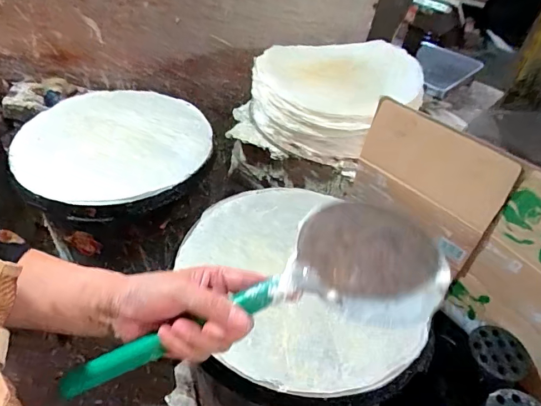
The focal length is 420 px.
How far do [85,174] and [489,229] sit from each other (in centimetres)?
69.5

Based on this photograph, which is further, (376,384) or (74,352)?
(74,352)

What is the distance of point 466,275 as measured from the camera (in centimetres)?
77.5

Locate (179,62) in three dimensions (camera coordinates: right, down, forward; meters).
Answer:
(-0.284, -0.437, 1.290)

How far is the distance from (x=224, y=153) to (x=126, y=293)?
3.930ft

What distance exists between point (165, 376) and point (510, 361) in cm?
91.5

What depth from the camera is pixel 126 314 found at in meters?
0.322

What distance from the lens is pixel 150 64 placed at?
1.288 meters

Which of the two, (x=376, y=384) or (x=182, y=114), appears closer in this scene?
(x=376, y=384)

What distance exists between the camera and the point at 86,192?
0.691 metres

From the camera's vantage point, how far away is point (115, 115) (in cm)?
84.7

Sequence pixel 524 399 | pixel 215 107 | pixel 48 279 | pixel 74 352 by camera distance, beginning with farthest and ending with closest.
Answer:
pixel 215 107 > pixel 74 352 > pixel 524 399 > pixel 48 279

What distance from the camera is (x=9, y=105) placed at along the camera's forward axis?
1.095 metres

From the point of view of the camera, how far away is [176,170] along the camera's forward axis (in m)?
0.748

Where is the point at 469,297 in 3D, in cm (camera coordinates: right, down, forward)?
(37.2, 17.7, 79.1)

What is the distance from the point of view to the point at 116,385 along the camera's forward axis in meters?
1.180

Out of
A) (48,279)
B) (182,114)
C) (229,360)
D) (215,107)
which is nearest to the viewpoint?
(48,279)

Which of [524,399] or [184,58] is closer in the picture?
[524,399]

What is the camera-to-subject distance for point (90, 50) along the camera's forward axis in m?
1.221

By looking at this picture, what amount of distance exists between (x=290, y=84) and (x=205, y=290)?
78.0 cm

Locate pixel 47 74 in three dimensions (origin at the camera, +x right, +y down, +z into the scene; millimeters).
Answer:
(-680, -392, 1253)

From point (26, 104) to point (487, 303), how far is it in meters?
1.177

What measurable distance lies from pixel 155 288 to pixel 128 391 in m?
1.032
